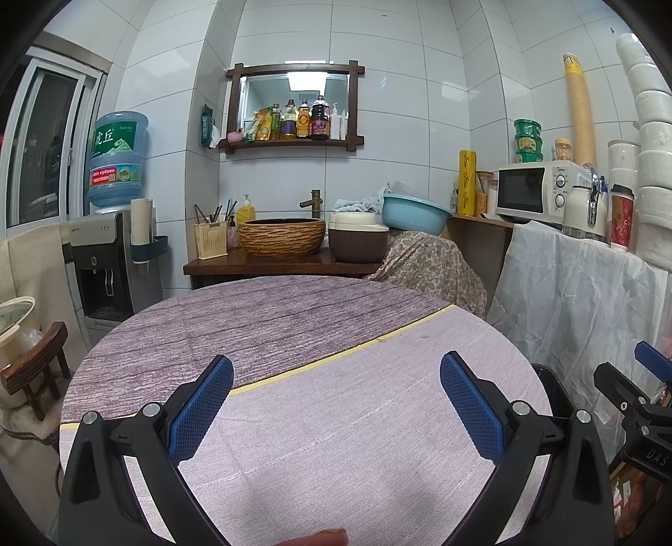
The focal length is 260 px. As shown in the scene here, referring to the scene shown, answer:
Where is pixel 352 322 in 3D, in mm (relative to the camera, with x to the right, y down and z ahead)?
(28, 79, 487)

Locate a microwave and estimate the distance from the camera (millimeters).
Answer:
(537, 192), 734 millimeters

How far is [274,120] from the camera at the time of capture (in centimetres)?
110.3

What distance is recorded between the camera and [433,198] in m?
1.371

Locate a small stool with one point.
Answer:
[33,370]

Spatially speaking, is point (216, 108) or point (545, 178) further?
point (216, 108)

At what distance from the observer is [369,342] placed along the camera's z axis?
419mm

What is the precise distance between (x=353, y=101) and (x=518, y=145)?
0.880m

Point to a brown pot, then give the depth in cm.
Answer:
(357, 242), 92.3 cm

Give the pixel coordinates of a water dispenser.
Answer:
(111, 256)

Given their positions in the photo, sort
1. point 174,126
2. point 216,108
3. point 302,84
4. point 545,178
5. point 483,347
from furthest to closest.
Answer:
point 302,84 > point 216,108 > point 174,126 > point 545,178 > point 483,347

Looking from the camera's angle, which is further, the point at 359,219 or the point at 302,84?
the point at 302,84

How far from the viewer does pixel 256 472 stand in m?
0.179

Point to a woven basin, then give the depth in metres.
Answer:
(282,236), 0.951 metres

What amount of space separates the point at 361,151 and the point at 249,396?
1.322 meters

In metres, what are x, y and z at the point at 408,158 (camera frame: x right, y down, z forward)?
(0.403, -0.694, 1.296)

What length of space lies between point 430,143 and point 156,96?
1.473m

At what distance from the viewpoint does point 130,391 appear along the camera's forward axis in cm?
23.6

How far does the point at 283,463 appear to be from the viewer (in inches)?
7.61

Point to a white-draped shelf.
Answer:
[580, 289]

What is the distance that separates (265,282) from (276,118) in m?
0.938

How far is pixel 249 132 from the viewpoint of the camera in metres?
1.105

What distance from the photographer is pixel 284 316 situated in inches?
19.67
